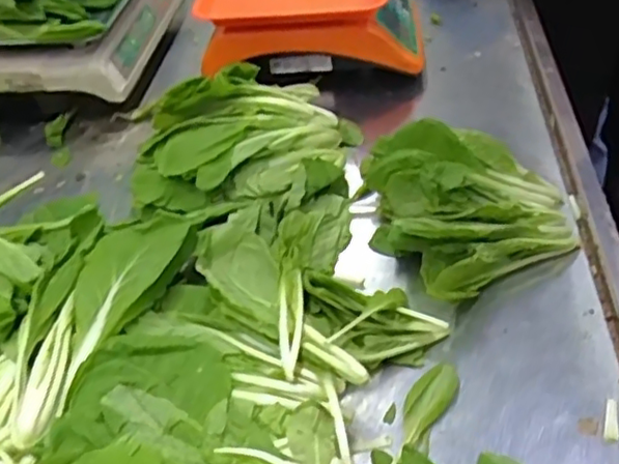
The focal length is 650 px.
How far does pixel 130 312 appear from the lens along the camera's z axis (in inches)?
20.75

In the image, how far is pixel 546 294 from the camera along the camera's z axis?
1.838 feet

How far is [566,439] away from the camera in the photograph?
1.502 feet

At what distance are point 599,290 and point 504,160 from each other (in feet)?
0.54

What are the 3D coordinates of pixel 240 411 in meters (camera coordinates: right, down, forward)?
(-0.048, 0.126, 0.463)

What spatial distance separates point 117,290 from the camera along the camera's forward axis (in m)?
0.53

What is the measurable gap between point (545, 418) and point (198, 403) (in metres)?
0.25

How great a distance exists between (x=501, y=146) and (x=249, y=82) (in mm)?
286

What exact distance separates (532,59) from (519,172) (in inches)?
10.27

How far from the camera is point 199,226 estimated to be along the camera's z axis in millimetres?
623

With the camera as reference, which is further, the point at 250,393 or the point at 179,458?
the point at 250,393

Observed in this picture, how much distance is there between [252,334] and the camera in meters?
0.51

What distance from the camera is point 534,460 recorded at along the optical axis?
0.45 metres

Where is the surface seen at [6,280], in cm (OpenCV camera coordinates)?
(-25.2, 4.0, 56.3)

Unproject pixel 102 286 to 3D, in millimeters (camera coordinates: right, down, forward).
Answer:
(-166, 44, 538)

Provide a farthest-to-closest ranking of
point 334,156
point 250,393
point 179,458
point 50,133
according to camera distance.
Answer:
point 50,133 > point 334,156 > point 250,393 > point 179,458

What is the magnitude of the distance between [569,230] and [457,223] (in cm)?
11.0

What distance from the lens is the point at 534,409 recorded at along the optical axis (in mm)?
478

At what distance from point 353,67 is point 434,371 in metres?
0.46

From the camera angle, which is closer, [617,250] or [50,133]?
[617,250]

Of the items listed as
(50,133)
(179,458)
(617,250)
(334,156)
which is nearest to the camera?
(179,458)

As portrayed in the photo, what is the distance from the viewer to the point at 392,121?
811mm
